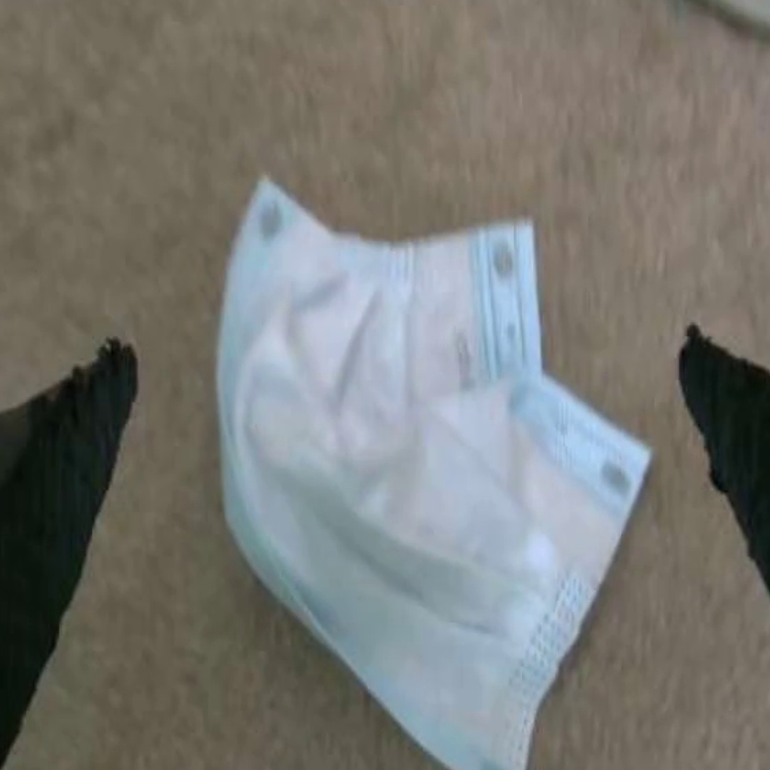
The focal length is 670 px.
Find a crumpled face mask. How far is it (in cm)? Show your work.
Position in the image: (412, 521)
Edges: (218, 402), (616, 550)
Span in the image = √((616 − 218)² + (550 − 402)²) = 425 px
Physical span ≈ 11.1 cm
Depth = focal length × physical span / span in the image = 670 × 11.1 / 425 = 17.5 cm
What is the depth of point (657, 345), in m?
0.21
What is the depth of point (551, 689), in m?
0.18
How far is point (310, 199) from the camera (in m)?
0.23
